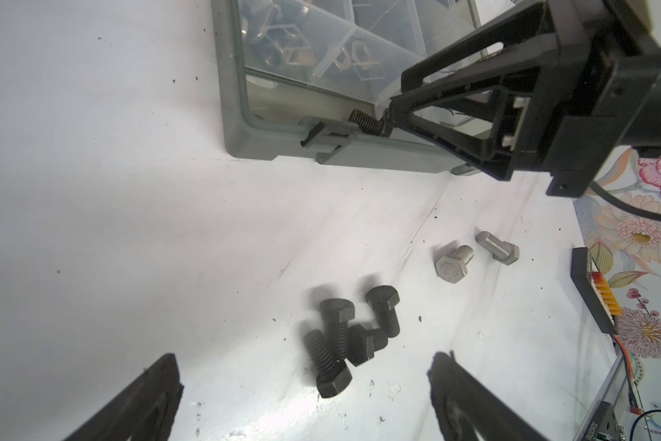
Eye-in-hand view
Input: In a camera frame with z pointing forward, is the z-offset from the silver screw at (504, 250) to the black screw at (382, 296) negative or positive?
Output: Negative
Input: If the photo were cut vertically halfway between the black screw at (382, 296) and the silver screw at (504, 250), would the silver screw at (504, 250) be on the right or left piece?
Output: Right
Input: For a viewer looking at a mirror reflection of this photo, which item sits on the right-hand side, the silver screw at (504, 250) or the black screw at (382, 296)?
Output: The black screw
